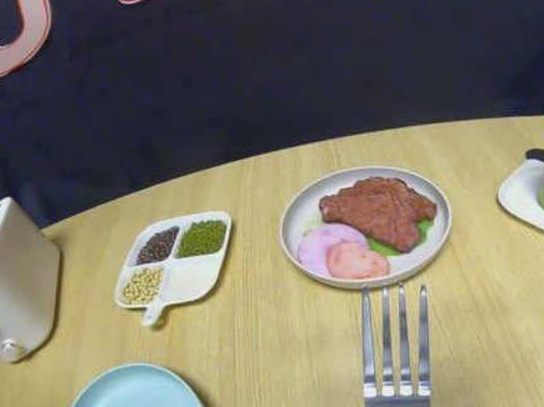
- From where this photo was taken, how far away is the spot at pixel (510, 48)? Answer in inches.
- Roughly 23.4 inches from the viewpoint.
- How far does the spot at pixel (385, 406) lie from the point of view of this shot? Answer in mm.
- About 131 millimetres from the camera.
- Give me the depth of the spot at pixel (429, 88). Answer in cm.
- About 68.0 centimetres from the camera.
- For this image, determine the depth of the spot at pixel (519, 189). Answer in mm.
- Estimated at 474 millimetres.
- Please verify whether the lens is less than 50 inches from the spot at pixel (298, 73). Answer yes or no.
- Yes
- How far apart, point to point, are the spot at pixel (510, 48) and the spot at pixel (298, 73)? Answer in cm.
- They're about 36.6 centimetres apart.
